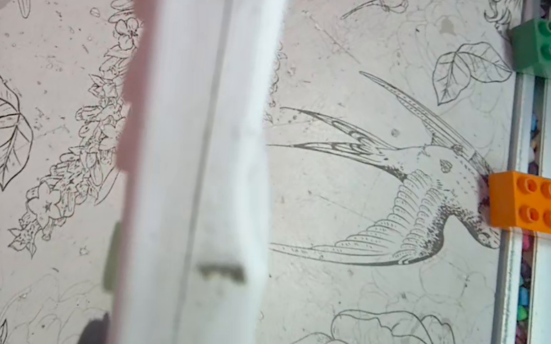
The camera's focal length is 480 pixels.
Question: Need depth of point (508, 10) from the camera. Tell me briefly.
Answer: The range from the camera to point (508, 10) is 391 mm.

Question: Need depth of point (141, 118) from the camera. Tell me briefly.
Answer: The range from the camera to point (141, 118) is 49 mm.

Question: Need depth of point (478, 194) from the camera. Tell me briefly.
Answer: The range from the camera to point (478, 194) is 357 mm.

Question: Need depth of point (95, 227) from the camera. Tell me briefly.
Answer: The range from the camera to point (95, 227) is 260 mm.

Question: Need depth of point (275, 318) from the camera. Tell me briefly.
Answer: The range from the camera to point (275, 318) is 295 mm.

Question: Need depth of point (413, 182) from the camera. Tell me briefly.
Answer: The range from the camera to point (413, 182) is 340 mm.

